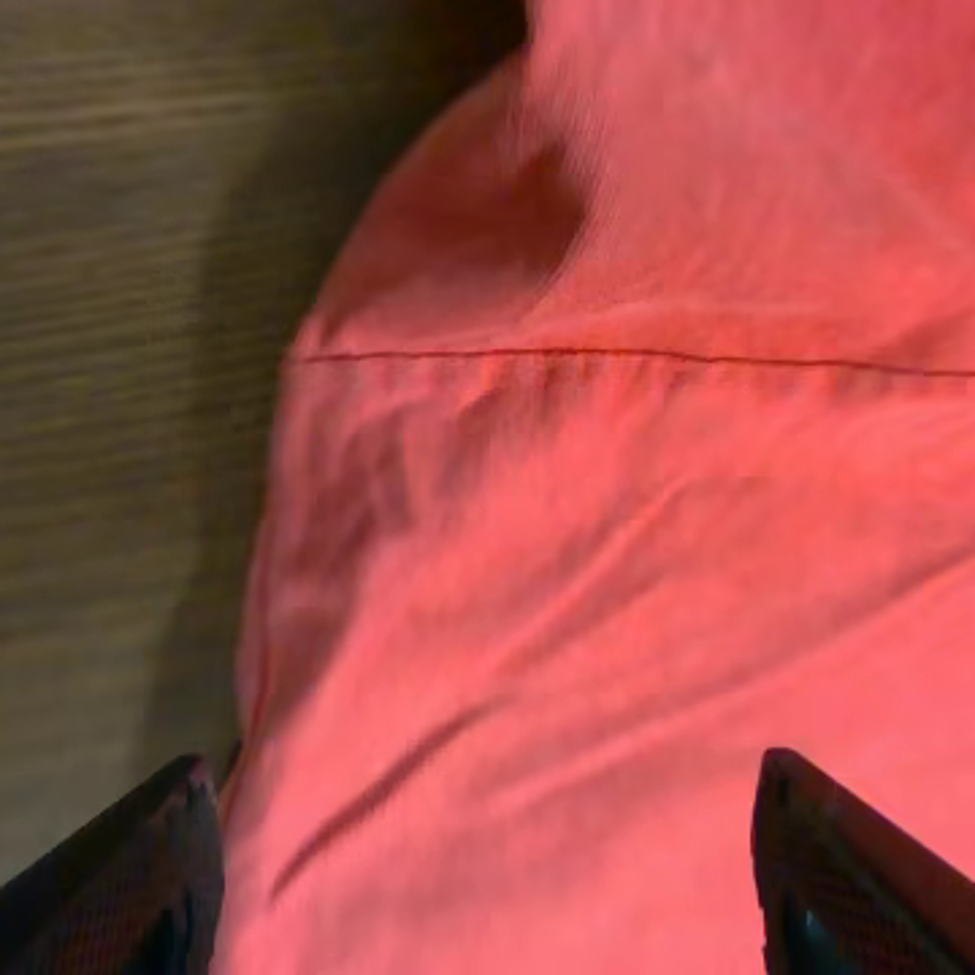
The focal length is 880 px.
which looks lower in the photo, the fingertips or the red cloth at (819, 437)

the fingertips

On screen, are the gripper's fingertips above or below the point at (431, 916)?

above

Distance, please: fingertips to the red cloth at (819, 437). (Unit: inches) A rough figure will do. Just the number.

4

